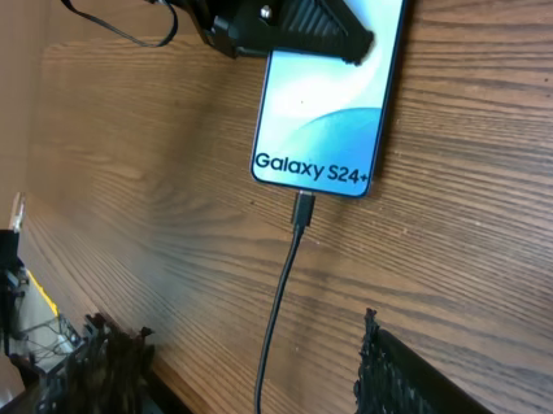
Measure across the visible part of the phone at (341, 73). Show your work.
Actual size ≈ 7.6 cm
Endpoints: (269, 61), (390, 82)
Size in the image = √((390 − 269)² + (82 − 61)²) = 123 px
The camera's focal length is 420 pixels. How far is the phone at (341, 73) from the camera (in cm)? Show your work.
Distance = focal length × actual size ÷ size in the image = 420 × 7.6 ÷ 123 = 26.0 cm
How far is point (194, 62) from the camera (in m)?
0.439
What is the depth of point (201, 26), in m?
0.256
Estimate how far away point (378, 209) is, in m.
0.277
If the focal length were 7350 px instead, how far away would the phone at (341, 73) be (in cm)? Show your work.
Distance = focal length × actual size ÷ size in the image = 7350 × 7.6 ÷ 123 = 454.1 cm
